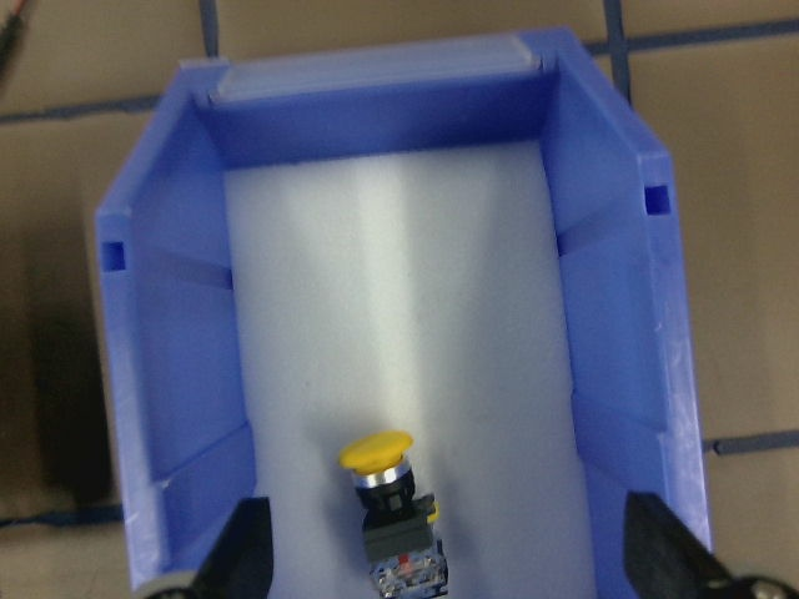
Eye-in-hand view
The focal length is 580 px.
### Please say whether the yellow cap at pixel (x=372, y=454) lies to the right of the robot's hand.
No

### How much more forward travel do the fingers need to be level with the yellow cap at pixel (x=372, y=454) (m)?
Moving straight along its axis, the tool tip reaches the level of the yellow cap at pixel (x=372, y=454) after 0.114 meters.

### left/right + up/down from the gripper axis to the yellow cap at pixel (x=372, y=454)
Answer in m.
The alignment correction needed for the yellow cap at pixel (x=372, y=454) in the tool frame is 0.026 meters left and 0.029 meters down.

